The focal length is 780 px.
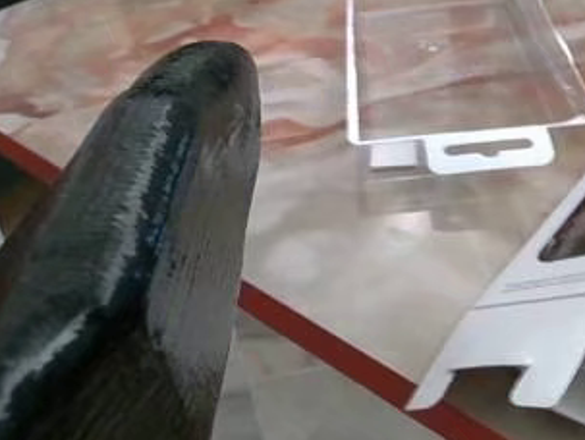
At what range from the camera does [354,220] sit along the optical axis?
29.7cm

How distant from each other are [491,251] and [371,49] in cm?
18.2

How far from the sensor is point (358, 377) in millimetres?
247

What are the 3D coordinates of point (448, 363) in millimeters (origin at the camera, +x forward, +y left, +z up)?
(217, -42, -39)

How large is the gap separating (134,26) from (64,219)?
46.4 centimetres

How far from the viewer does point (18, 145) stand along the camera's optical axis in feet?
1.308

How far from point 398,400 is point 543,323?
0.053 meters

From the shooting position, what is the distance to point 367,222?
294 millimetres

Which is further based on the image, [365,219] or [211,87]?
[365,219]

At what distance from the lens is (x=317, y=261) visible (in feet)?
0.924

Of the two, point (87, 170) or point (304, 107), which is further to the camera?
point (304, 107)

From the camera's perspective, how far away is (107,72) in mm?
450

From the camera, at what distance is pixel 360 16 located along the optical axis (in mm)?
456

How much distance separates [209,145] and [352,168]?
0.252 m

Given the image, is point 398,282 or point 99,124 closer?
point 99,124

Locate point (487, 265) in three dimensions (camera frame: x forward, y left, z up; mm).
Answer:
(264, -65, -15)

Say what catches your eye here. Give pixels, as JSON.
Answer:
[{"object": "clear tray", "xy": [464, 68]}]

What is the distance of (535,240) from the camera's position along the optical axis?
257 mm
